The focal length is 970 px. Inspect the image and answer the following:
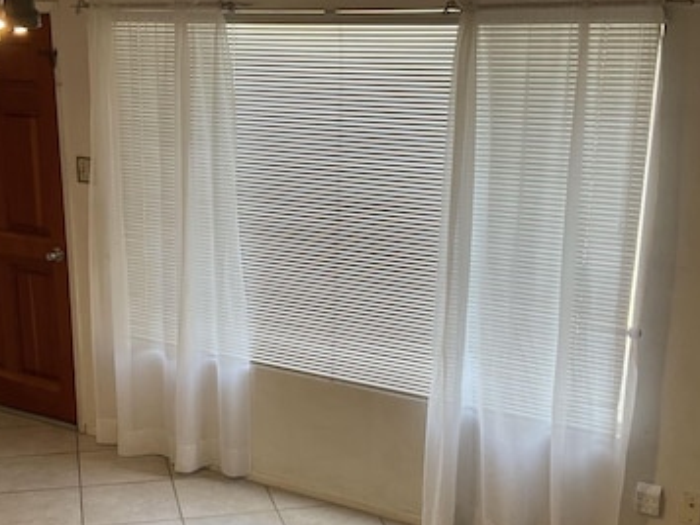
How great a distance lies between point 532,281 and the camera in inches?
132

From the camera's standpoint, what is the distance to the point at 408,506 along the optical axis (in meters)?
3.84

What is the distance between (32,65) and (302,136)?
146 cm

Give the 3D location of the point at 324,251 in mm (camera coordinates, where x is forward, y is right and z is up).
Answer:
(3822, -101, 40)

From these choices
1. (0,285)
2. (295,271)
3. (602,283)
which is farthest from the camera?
(0,285)

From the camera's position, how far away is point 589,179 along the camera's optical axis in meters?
3.20

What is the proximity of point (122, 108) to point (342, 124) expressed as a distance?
1.00 m

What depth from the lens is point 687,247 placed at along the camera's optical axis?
317 centimetres

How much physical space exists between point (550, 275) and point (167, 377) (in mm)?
1807

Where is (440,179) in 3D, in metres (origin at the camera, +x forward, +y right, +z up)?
(3.54, 0.32, 0.29)

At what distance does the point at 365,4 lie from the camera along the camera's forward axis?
11.7 ft

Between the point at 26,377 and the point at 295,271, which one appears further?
the point at 26,377

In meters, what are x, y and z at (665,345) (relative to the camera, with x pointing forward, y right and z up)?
(3.23, 1.03, -0.28)

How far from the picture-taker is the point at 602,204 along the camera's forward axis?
320cm

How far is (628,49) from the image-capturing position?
311cm

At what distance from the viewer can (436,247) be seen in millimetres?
3589

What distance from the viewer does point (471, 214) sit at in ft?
11.1

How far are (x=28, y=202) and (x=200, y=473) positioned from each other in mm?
1548

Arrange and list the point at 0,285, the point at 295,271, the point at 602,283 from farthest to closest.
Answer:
the point at 0,285
the point at 295,271
the point at 602,283

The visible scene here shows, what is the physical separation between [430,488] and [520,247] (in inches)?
38.2

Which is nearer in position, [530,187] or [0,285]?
[530,187]

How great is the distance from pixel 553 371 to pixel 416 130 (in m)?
0.98

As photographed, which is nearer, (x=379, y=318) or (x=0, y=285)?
(x=379, y=318)
